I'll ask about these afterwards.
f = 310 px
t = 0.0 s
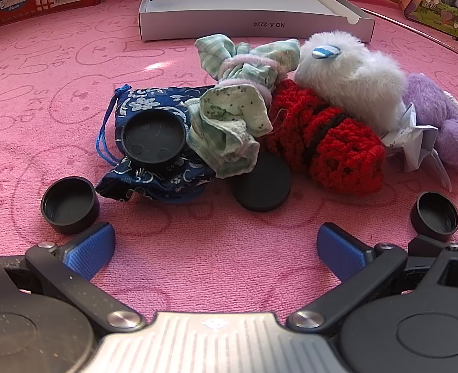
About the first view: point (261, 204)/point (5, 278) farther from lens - Point (261, 204)
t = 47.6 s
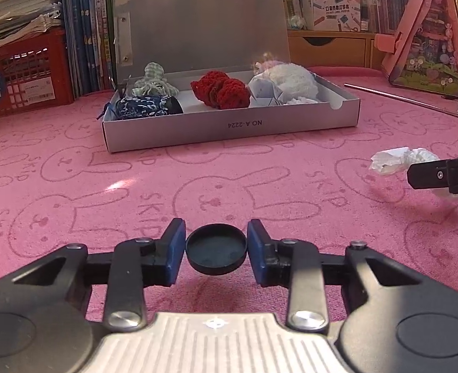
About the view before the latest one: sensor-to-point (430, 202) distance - 16.6 cm
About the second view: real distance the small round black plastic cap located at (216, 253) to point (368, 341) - 10.4 cm
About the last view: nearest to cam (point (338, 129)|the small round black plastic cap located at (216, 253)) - The small round black plastic cap located at (216, 253)
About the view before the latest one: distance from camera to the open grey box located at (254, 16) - 31.1 cm
